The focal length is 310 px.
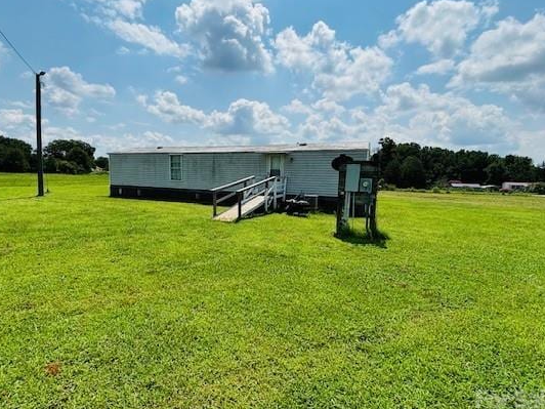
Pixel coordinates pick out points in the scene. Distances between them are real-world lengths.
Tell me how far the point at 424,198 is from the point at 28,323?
2893cm

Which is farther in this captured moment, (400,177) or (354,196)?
(400,177)

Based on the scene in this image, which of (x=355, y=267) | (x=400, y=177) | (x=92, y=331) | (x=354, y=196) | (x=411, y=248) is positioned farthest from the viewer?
(x=400, y=177)

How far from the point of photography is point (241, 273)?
5067 mm

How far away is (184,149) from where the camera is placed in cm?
1745

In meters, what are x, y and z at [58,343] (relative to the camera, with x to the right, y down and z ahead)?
(-2.10, 1.37, 2.88)

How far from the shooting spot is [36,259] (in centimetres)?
521

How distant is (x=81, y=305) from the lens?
12.0ft

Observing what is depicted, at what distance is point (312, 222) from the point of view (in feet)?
33.0

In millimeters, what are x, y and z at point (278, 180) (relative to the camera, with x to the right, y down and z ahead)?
(211, -1028, 13456)

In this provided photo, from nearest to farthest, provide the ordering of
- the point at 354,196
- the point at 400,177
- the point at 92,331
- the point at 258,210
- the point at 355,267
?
the point at 92,331 < the point at 355,267 < the point at 354,196 < the point at 258,210 < the point at 400,177

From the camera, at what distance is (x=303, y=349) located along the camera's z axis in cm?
304

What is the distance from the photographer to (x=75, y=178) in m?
38.6

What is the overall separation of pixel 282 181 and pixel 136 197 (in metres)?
9.16

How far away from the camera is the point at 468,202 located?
23088 mm

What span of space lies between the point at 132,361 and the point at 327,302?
2.42 m

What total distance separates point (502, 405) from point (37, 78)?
60.8ft

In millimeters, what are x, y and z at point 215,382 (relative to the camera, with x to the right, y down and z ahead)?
(-474, 1468, 2498)

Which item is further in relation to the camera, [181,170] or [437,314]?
[181,170]

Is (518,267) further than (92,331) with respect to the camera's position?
Yes

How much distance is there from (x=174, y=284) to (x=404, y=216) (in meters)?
9.97

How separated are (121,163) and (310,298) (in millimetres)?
16974

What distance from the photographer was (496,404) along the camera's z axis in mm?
2480
